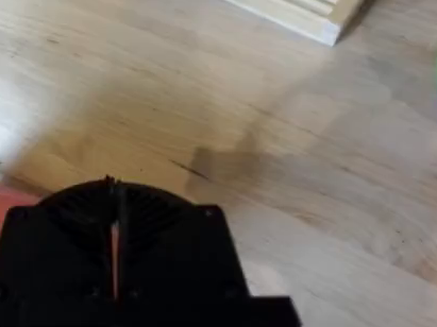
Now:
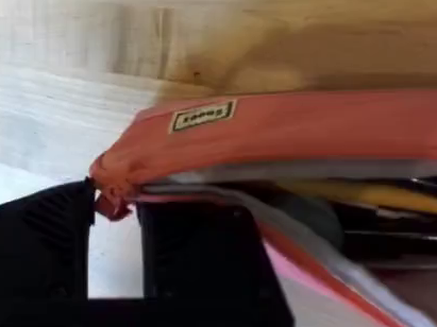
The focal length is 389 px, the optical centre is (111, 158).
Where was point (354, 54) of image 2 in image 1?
[68, 181]
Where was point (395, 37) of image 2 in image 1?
[85, 178]
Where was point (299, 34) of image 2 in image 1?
[46, 160]
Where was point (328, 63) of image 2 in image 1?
[56, 181]
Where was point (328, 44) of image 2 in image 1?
[58, 170]
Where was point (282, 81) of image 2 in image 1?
[36, 183]
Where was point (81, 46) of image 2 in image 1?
out of view
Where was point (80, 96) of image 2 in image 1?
out of view
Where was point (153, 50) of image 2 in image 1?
out of view
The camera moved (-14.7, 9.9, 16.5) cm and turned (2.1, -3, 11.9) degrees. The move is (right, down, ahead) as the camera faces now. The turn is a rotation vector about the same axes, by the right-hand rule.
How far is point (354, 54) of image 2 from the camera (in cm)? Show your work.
In image 1: (68, 181)
Lens distortion: small
Corrected for the turn = (68, 181) rotated by (-2.1, 3, -11.9) degrees = (95, 201)
Parallax in x = 95 - 354 = -259 px
Pixels from centre = 95 - 111 = -16 px
Depth = (focal length * move right - pixels from centre * move ahead) / parallax = (389 * (-14.7) - (-16) * 16.5) / (-259) = (-5718.3 - (-264)) / (-259) = -5454.3 / (-259) = 21.1 cm
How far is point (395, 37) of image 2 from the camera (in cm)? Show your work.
In image 1: (85, 178)
Lens distortion: small
Corrected for the turn = (85, 178) rotated by (-2.1, 3, -11.9) degrees = (111, 195)
Parallax in x = 111 - 395 = -284 px
Pixels from centre = 111 - 111 = 0 px
Depth = (focal length * move right - pixels from centre * move ahead) / parallax = (389 * (-14.7) - 0 * 16.5) / (-284) = (-5718.3 - 0) / (-284) = -5718.3 / (-284) = 20.1 cm
